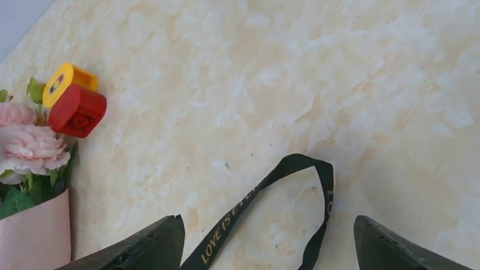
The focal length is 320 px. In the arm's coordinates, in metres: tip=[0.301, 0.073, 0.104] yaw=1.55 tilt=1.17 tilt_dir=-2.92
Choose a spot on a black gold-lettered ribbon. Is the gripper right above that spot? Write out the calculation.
Black gold-lettered ribbon: at (294, 163)
Going straight down, the gripper lands at: (330, 234)
Offset right in the image ≈ -0.025 m
Offset up in the image ≈ 0.054 m
Image right, in the arm's axes = (cos(yaw), sin(yaw)) = (cos(1.55), sin(1.55)) = (0.021, 1.000)
Image up, in the arm's axes = (-sin(yaw), cos(yaw)) = (-1.000, 0.021)
Move = offset right * image right + offset up * image up = -0.025 * (0.021, 1.000) + 0.054 * (-1.000, 0.021) = (-0.055, -0.024) m
Goal = tip + move = (0.301, 0.073) + (-0.055, -0.024) = (0.246, 0.049) m
Length of the move = sqrt((-0.055)^2 + (-0.024)^2) = 0.060 m
Lined up (within 0.02 m)? 0.060 >= 0.02, so no
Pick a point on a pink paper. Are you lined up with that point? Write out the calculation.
Pink paper: at (20, 249)
Going straight down, the gripper lands at: (330, 234)
Offset right in the image ≈ -0.289 m
Offset up in the image ≈ -0.011 m
Image right, in the arm's axes = (cos(yaw), sin(yaw)) = (cos(1.55), sin(1.55)) = (0.021, 1.000)
Image up, in the arm's axes = (-sin(yaw), cos(yaw)) = (-1.000, 0.021)
Move = offset right * image right + offset up * image up = -0.289 * (0.021, 1.000) + (-0.011) * (-1.000, 0.021) = (0.005, -0.289) m
Goal = tip + move = (0.301, 0.073) + (0.005, -0.289) = (0.306, -0.216) m
Length of the move = sqrt(0.005^2 + (-0.289)^2) = 0.289 m
Lined up (within 0.02 m)? 0.289 >= 0.02, so no
